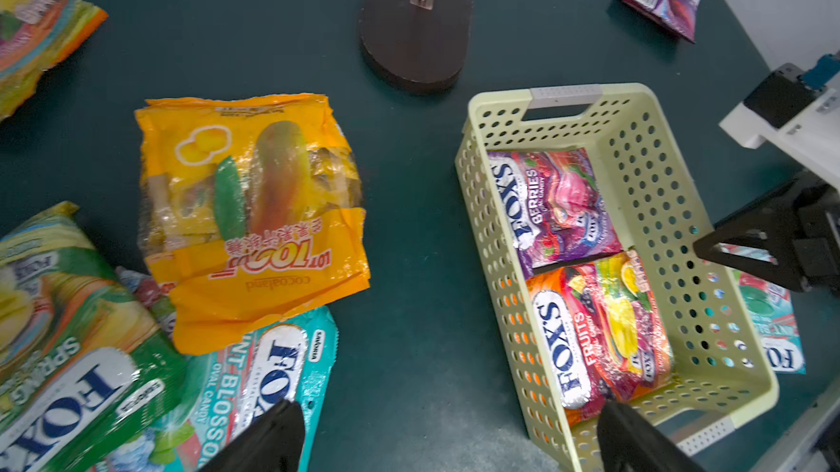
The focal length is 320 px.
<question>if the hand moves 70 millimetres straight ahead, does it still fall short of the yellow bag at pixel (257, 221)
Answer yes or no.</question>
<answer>Yes.</answer>
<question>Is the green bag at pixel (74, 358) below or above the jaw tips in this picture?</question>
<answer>Above.</answer>
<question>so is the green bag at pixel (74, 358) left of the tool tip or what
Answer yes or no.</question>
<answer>Yes.</answer>
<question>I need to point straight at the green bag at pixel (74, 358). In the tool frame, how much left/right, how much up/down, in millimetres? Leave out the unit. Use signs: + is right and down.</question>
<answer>(-227, 59)</answer>
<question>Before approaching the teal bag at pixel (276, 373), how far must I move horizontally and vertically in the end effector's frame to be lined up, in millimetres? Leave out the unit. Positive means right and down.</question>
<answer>(-126, 97)</answer>
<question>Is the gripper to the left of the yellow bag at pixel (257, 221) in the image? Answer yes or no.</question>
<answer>No.</answer>
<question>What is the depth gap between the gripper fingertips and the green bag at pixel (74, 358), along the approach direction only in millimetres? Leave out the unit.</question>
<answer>78</answer>
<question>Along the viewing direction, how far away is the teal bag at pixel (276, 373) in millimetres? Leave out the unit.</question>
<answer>231</answer>
